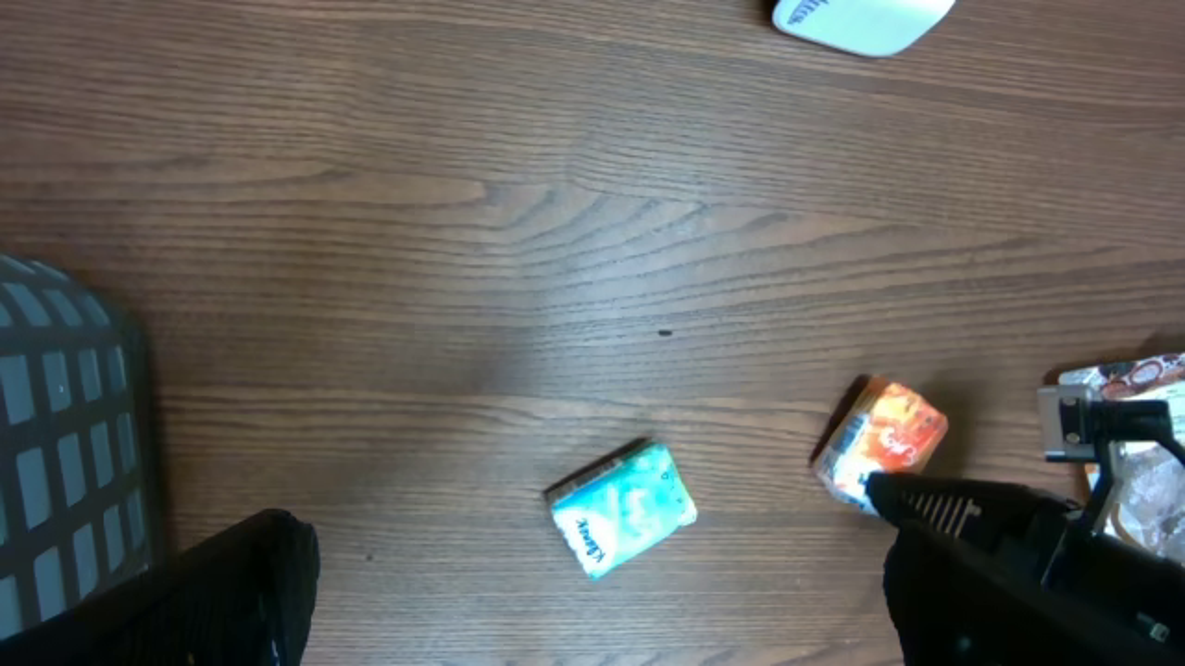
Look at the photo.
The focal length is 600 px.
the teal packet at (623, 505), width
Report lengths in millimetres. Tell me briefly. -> Approximately 73 mm.
